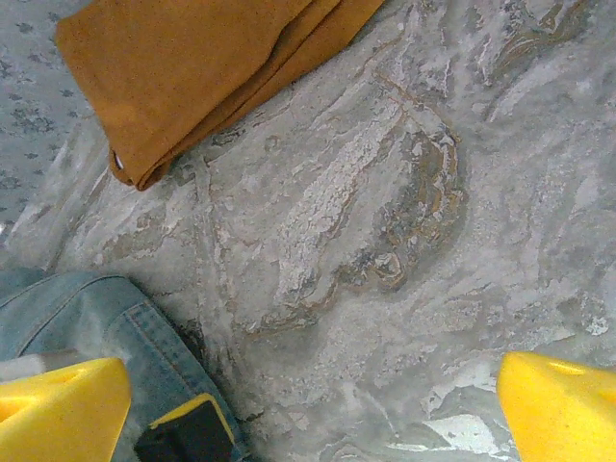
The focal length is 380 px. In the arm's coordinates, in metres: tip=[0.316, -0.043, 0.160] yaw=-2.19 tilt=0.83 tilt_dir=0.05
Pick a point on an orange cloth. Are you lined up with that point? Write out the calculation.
Orange cloth: at (192, 67)
Spot straight below the gripper: (456, 327)
Gap right in the image ~ -0.180 m
Gap up in the image ~ 0.207 m
Image right, in the arm's axes = (cos(yaw), sin(yaw)) = (cos(-2.19), sin(-2.19)) = (-0.580, -0.814)
Image up, in the arm's axes = (-sin(yaw), cos(yaw)) = (0.814, -0.580)
Move = gap right * image right + gap up * image up = -0.180 * (-0.580, -0.814) + 0.207 * (0.814, -0.580) = (0.273, 0.026) m
Goal = tip + move = (0.316, -0.043) + (0.273, 0.026) = (0.589, -0.017) m
Distance to move = sqrt(0.273**2 + 0.026**2) = 0.274 m
Lined up (within 0.02 m)? 0.274 >= 0.02, so no
